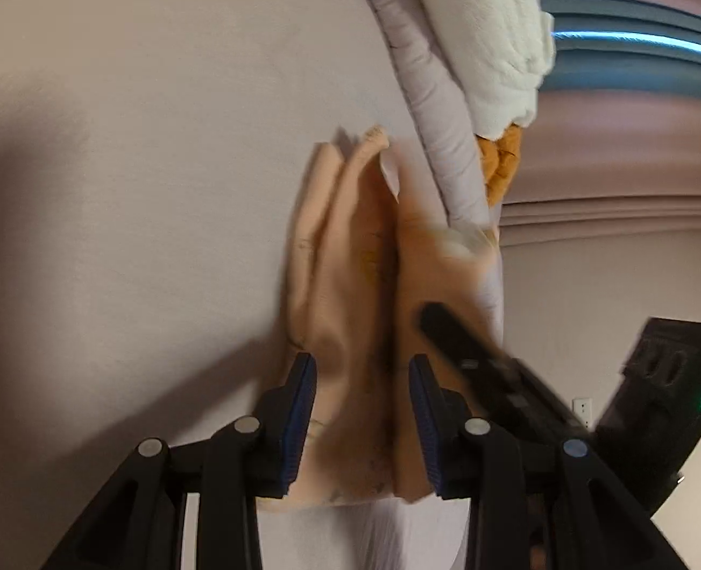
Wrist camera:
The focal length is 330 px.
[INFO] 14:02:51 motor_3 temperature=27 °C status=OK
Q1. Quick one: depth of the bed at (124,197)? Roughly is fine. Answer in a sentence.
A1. The bed at (124,197) sits about 8 cm away.

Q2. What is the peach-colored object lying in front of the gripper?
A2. It is a piece of soft, folded fabric with a faint printed pattern.

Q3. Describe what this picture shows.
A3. A black two-fingered gripper is over a folded peach-colored cloth on a pale bed-like surface, with another dark robot arm reaching in from the right and bedding beyond.

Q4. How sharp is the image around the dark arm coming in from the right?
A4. Partly blurred, likely by motion

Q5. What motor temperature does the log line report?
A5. 27 °C

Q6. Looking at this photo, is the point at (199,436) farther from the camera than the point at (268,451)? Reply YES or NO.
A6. YES

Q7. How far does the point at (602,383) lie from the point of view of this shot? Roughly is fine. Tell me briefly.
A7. 102 cm or so.

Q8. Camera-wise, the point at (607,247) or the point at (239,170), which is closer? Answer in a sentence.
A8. I'd say the point at (239,170).

